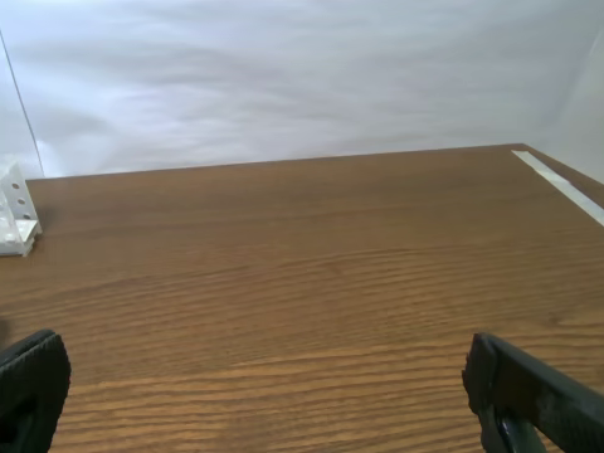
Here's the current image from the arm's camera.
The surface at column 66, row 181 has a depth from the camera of 56 centimeters.
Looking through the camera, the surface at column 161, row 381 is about 29 centimeters away.
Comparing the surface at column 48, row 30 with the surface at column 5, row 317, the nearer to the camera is the surface at column 5, row 317.
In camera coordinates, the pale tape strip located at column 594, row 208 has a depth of 55 centimeters.
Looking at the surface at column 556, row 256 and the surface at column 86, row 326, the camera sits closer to the surface at column 86, row 326.
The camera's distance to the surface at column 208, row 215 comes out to 50 centimeters.
